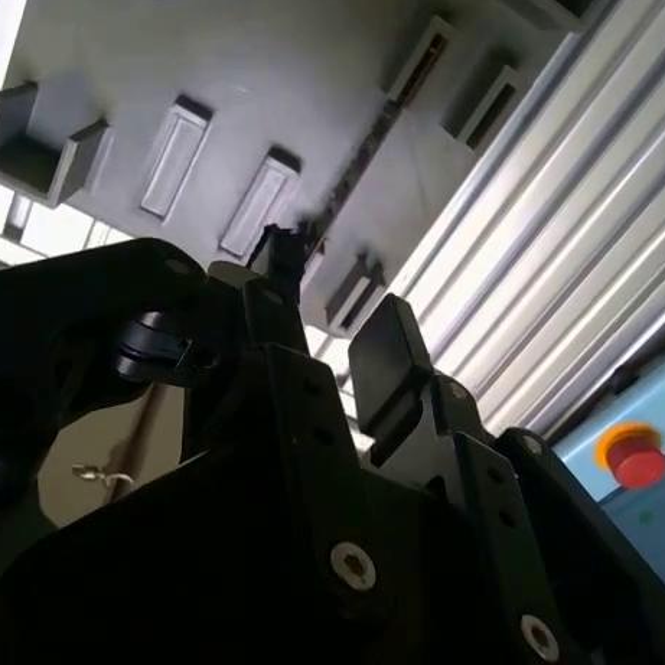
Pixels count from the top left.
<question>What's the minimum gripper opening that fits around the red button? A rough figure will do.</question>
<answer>1 inch</answer>
